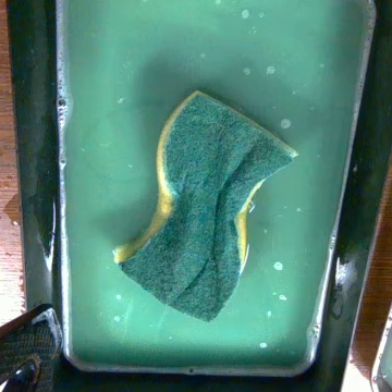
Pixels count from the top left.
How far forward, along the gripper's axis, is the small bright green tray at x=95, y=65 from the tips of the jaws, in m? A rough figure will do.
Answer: 0.14 metres
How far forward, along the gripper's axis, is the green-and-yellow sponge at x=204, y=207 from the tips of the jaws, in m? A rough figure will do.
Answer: 0.11 metres
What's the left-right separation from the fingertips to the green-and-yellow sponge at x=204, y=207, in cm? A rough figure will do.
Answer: left: 2 centimetres
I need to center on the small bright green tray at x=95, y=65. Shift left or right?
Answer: left
